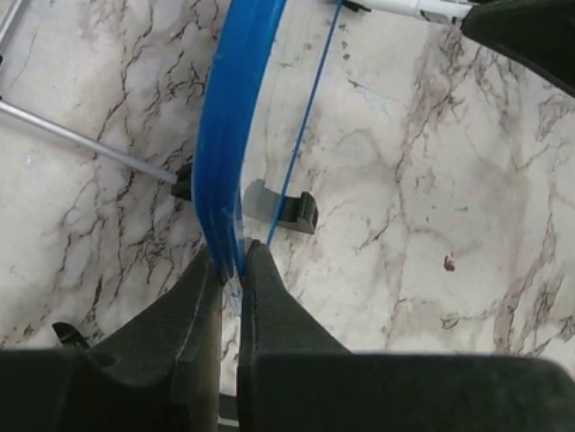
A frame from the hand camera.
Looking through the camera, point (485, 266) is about 34.6cm away.
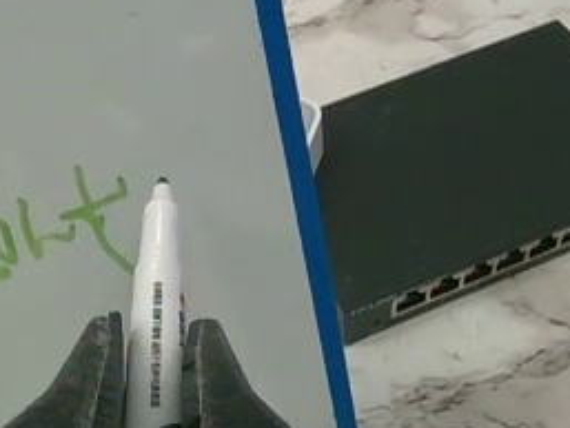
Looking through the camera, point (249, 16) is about 19.0cm away.
